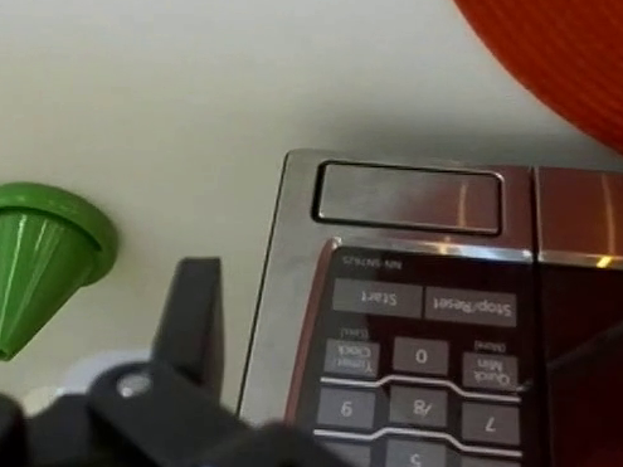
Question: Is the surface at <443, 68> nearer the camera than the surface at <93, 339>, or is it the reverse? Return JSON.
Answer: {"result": "surface at <443, 68>"}

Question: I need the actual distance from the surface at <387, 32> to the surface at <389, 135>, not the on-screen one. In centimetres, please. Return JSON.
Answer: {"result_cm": 5.2}

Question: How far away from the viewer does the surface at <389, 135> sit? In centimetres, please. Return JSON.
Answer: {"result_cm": 36.1}

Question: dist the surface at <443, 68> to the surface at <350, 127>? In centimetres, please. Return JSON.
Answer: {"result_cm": 4.8}

